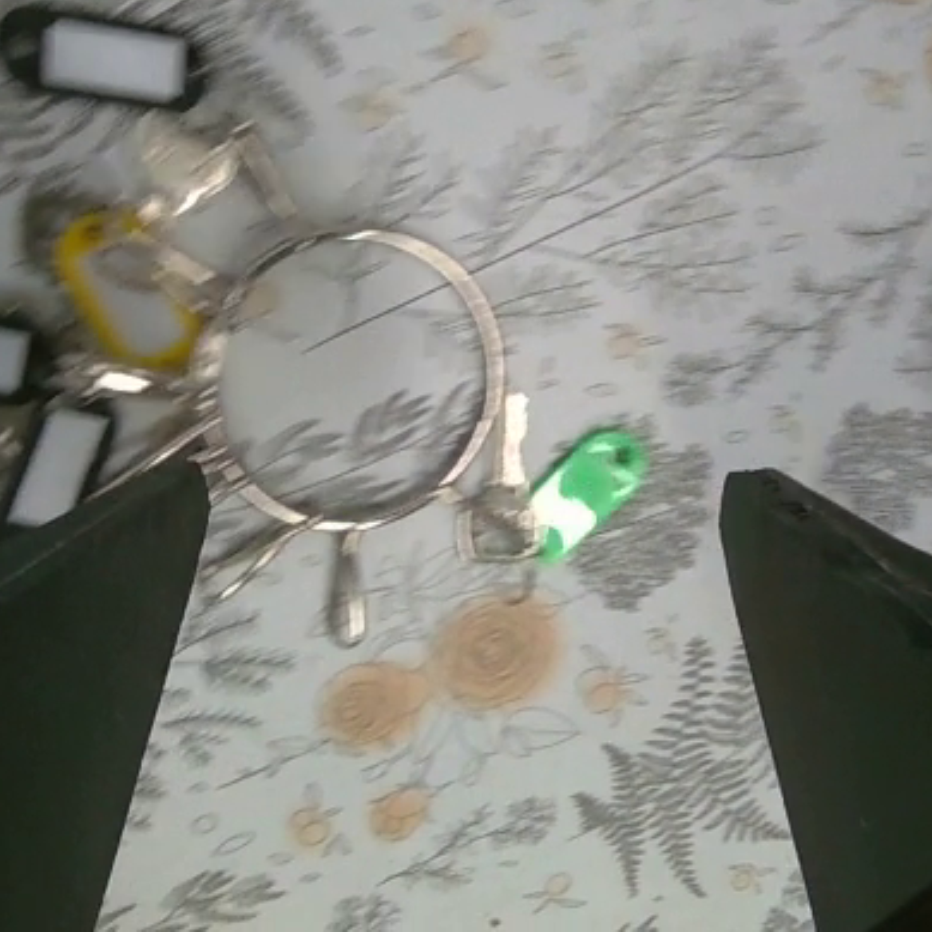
Which side of the yellow tag seen at x=137, y=322, left or right from the camera's view, is nearer to the green key seen at x=602, y=470 for a hand to reach in? Answer: right
If this image were projected onto a thin screen and watched from in front of the screen, would the green key seen at x=602, y=470 appear to the left or right of the yellow tag seen at x=137, y=322? Answer: right
If this photo were flipped upside down, would the green key seen at x=602, y=470 appear above the yellow tag seen at x=137, y=322? Answer: yes
Which has less clearance from the photo's bottom edge, the yellow tag seen at x=137, y=322 or the green key seen at x=602, y=470? Answer: the green key
